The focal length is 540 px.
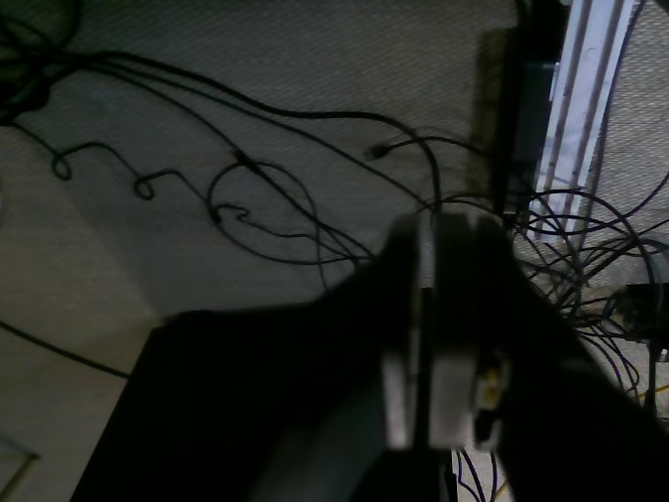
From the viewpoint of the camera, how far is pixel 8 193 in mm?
893

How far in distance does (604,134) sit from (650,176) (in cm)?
10.3

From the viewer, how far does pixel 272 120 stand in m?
0.73

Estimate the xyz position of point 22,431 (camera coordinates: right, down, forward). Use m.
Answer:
(-0.651, 0.388, 1.258)

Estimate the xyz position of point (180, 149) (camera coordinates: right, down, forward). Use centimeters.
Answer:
(-19.7, -13.3, 78.2)

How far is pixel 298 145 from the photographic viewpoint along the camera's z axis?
73.9 centimetres

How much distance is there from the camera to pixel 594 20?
1.888 feet

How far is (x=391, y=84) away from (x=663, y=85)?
34.1 centimetres

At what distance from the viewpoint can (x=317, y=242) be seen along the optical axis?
0.82 m

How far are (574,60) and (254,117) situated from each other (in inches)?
15.75

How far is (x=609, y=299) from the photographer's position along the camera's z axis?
32.93 inches

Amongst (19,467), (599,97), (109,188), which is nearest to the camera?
(599,97)

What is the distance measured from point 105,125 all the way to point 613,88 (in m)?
0.66

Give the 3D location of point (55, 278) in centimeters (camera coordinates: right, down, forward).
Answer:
(-45.1, 4.9, 99.3)

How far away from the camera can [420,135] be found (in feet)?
2.26

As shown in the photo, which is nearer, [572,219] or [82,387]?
[572,219]

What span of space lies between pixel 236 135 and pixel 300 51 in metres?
0.15

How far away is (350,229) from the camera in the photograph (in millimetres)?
807

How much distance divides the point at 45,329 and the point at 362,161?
72.1cm

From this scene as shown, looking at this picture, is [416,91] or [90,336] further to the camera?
[90,336]

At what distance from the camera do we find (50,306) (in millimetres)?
1045

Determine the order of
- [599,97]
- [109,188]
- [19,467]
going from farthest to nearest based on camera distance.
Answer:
1. [19,467]
2. [109,188]
3. [599,97]

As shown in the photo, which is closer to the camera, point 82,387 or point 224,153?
point 224,153
